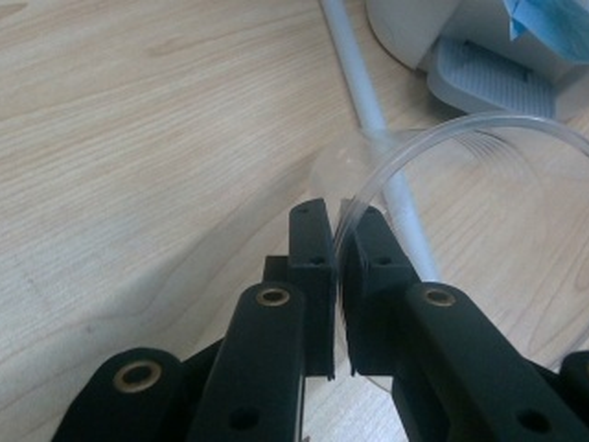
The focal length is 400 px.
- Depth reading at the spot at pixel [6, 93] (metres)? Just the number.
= 0.173
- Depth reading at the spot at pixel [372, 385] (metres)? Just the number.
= 0.158
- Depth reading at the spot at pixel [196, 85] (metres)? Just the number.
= 0.198
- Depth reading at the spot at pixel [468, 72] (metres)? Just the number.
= 0.201
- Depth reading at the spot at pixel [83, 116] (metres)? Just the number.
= 0.177
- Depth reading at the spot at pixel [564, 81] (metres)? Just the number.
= 0.209
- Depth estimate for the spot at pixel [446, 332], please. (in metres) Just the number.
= 0.063
